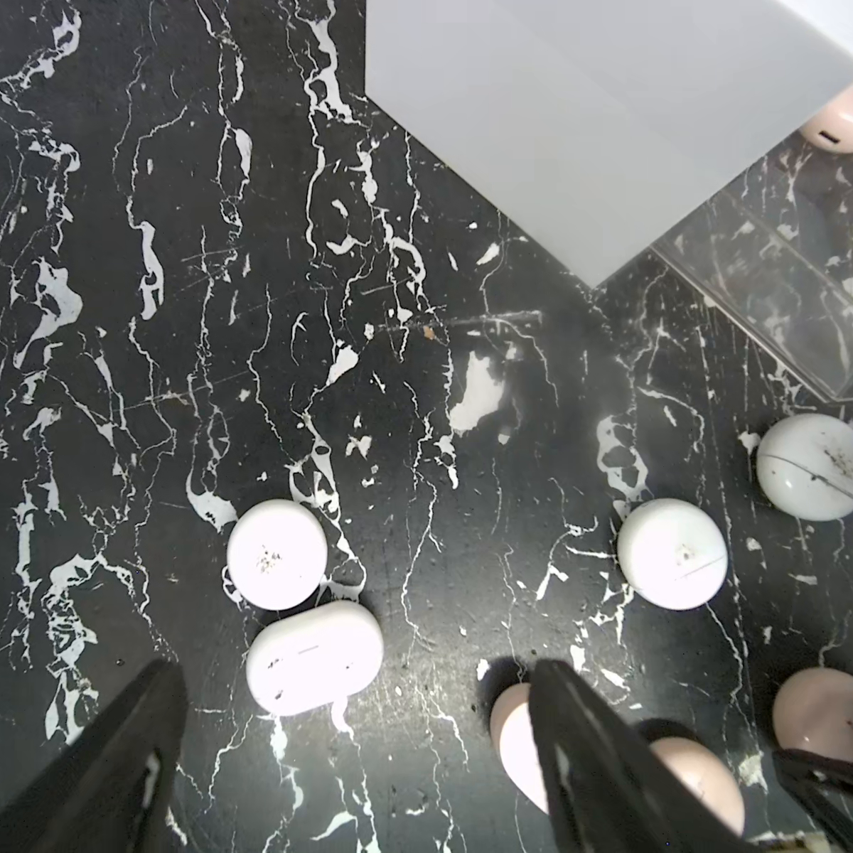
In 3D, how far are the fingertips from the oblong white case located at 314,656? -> 5.5 in
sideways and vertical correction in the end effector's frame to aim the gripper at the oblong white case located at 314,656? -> 0.9 in left; 4.2 in down
